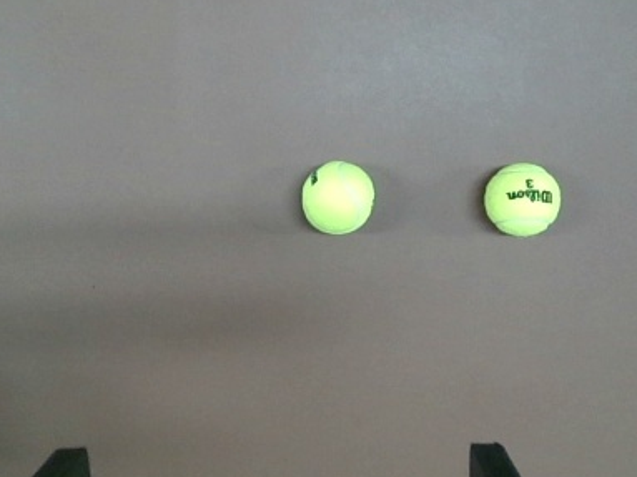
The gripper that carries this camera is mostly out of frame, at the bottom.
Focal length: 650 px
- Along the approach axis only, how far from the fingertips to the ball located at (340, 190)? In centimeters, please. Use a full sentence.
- Depth-wise, along the approach, the ball located at (340, 190) lies in front of the fingers by 41.4 centimeters.
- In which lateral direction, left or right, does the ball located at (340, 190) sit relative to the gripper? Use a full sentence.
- For alignment with the ball located at (340, 190), the direction of travel is right.
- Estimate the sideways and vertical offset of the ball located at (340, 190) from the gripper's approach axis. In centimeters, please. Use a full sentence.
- The in-plane displacement from the gripper axis to the ball located at (340, 190) amounts to 3.0 centimeters right and 4.0 centimeters up.
